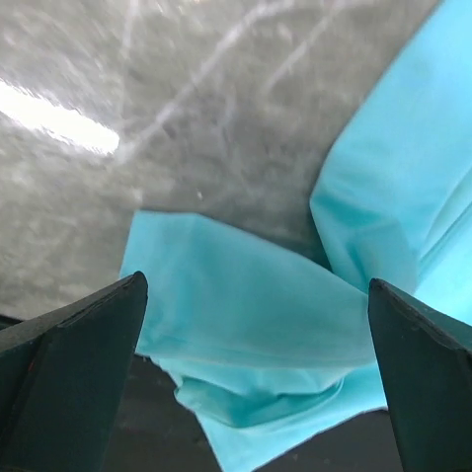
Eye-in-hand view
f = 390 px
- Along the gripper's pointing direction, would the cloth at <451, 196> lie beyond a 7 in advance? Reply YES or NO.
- NO
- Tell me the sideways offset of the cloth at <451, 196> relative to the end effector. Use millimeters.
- 128 mm right
